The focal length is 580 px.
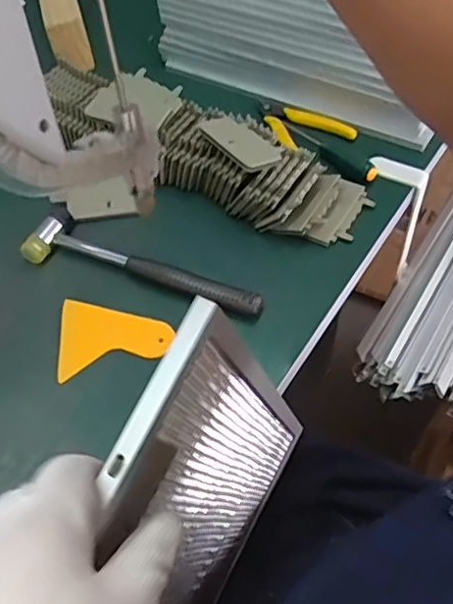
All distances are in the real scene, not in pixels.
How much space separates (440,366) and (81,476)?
0.481m

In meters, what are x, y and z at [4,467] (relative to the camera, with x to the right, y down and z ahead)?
(-0.172, 0.128, 0.439)

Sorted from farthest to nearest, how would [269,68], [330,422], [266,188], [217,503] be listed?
1. [330,422]
2. [269,68]
3. [266,188]
4. [217,503]

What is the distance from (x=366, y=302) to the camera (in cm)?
135.9

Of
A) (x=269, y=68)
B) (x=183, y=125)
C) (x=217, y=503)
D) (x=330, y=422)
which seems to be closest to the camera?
(x=217, y=503)

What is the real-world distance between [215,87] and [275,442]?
446 millimetres

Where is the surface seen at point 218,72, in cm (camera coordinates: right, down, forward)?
(-1.0, -27.9, 71.9)

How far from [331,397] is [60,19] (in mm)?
862

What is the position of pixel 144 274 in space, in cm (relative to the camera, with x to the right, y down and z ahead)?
(-7.6, -2.6, 54.0)

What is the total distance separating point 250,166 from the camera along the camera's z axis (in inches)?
21.78

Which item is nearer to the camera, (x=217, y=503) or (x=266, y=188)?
(x=217, y=503)

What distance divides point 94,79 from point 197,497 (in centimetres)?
46.6

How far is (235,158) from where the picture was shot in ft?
1.810

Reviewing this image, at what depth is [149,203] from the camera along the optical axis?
0.279 metres

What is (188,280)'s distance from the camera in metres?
0.528

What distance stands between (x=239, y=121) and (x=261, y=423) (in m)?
0.306

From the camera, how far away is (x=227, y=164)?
0.567m

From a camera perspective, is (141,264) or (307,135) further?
(307,135)

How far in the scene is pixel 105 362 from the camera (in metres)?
0.494

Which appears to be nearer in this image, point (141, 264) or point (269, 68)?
point (141, 264)

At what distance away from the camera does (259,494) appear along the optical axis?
0.509 metres

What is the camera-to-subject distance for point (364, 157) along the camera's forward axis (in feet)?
2.023
